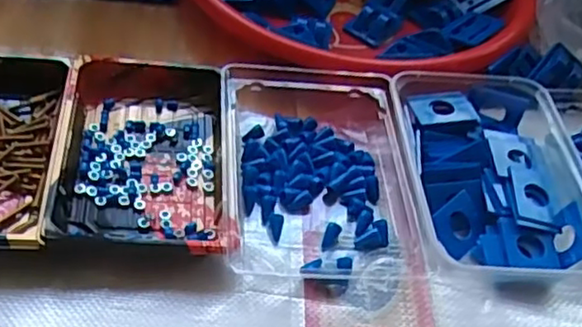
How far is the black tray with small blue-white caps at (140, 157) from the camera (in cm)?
42.0
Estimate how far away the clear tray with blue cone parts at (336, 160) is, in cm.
42.6
